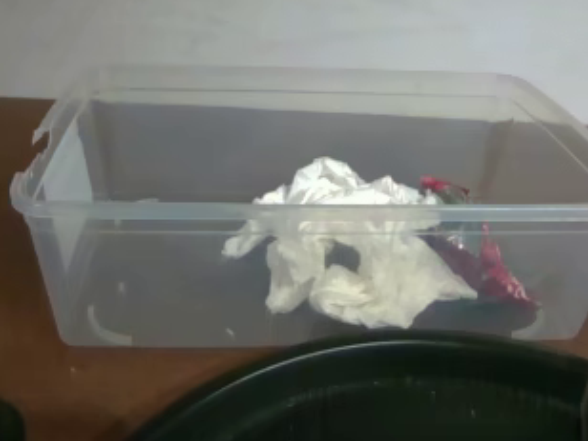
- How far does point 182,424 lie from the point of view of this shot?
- 0.271 meters.
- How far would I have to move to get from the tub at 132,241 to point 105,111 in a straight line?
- 0.180 meters.
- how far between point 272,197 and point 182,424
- 0.165 meters.
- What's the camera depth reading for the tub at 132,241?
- 0.286 meters.
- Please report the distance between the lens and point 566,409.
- 0.315 meters.
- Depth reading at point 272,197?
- 0.396 meters.
